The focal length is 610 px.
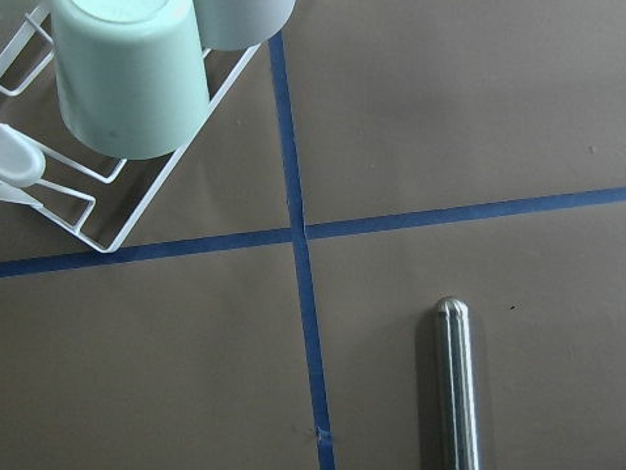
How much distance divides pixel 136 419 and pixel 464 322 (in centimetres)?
22.0

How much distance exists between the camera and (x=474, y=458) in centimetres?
38.4

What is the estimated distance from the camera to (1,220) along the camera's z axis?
0.402 m

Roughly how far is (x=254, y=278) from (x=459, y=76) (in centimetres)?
19.3

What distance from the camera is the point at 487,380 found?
15.86 inches

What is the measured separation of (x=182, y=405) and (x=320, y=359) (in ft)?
0.307

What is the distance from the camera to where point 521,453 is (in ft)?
1.319

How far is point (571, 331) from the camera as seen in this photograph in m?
0.404

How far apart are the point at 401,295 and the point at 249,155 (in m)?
0.137

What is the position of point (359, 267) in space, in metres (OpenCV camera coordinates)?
(0.031, 0.022, 0.404)

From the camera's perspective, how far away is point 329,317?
1.321ft

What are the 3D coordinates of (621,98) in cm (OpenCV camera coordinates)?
(21.1, -9.3, 40.8)

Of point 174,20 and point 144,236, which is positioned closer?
point 174,20

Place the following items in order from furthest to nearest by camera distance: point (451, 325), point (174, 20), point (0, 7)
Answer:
point (451, 325) > point (0, 7) > point (174, 20)

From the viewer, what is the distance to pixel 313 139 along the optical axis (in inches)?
15.95

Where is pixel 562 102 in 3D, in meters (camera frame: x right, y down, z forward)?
(0.170, -0.090, 0.407)

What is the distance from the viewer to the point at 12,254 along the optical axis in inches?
15.80

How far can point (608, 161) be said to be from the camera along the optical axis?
407mm

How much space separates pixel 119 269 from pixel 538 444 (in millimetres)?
299

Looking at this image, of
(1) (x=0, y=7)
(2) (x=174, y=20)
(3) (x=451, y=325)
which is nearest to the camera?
(2) (x=174, y=20)

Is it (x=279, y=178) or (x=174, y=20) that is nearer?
(x=174, y=20)

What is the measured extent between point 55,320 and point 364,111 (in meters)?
0.243
